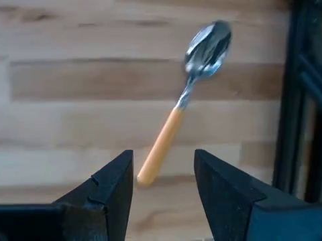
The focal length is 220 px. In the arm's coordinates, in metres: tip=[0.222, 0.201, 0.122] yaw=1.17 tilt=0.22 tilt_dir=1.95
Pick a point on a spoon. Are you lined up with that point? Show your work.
Spoon: pixel (186, 100)
Where the gripper would land: (137, 112)
Gap right in the image ~ 0.056 m
Gap up in the image ~ 0.012 m
Image right, in the arm's axes = (cos(yaw), sin(yaw)) = (cos(1.17), sin(1.17)) = (0.390, 0.921)
Image up, in the arm's axes = (-sin(yaw), cos(yaw)) = (-0.921, 0.390)
Move = gap right * image right + gap up * image up = 0.056 * (0.390, 0.921) + 0.012 * (-0.921, 0.390) = (0.011, 0.056) m
Target = tip + move = (0.222, 0.201) + (0.011, 0.056) = (0.233, 0.257) m
Length of the move = sqrt(0.011**2 + 0.056**2) = 0.057 m
Lined up (within 0.02 m)? 0.057 >= 0.02, so no
